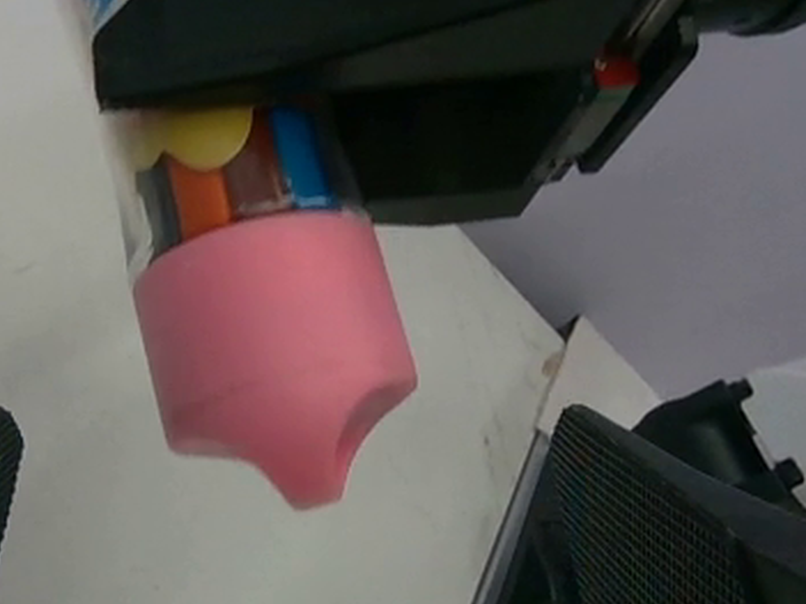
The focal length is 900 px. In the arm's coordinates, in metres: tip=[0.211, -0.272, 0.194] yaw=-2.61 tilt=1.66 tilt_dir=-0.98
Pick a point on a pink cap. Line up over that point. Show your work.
Pink cap: pixel (265, 343)
Going straight down, the gripper lands at: (274, 473)
Gap right in the picture ≈ -0.019 m
Gap up in the picture ≈ -0.001 m
Picture right, in the arm's axes = (cos(yaw), sin(yaw)) = (cos(-2.61), sin(-2.61)) = (-0.862, -0.507)
Picture up, in the arm's axes = (-sin(yaw), cos(yaw)) = (0.507, -0.862)
Move = gap right × picture right + gap up × picture up = -0.019 × (-0.862, -0.507) + (-0.001) × (0.507, -0.862) = (0.016, 0.010) m
Goal = tip + move = (0.211, -0.272) + (0.016, 0.010) = (0.227, -0.262) m
Length of the move = √(0.016² + 0.010²) = 0.019 m
Lined up to begin with (within 0.02 m)? 0.019 < 0.02, so yes
